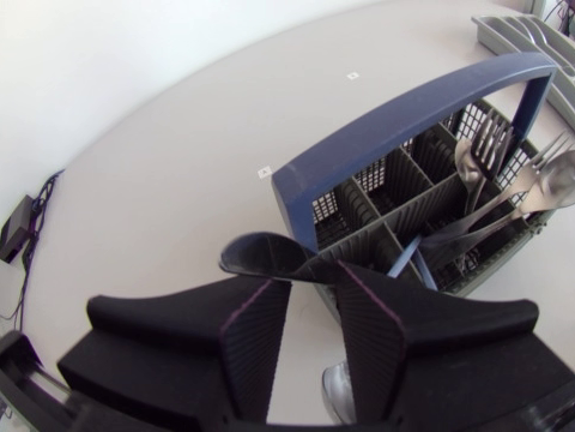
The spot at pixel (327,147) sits 98 mm from the camera.
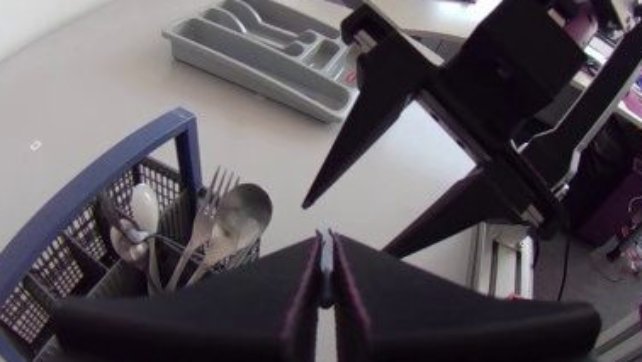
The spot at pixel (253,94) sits 634 mm from the camera.
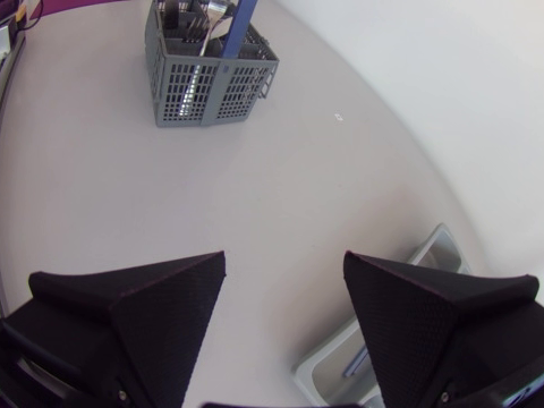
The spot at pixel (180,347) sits 73 mm from the camera.
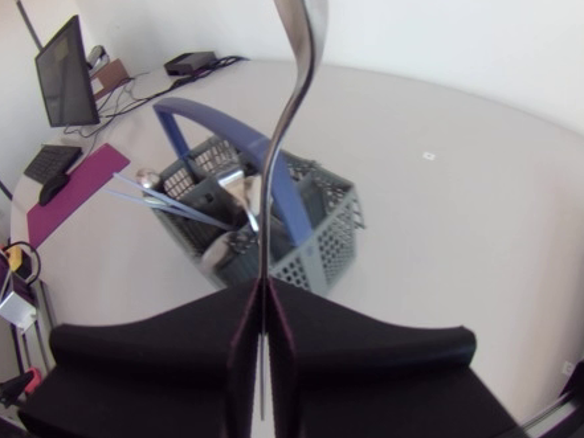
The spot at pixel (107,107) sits 1074 mm from the camera.
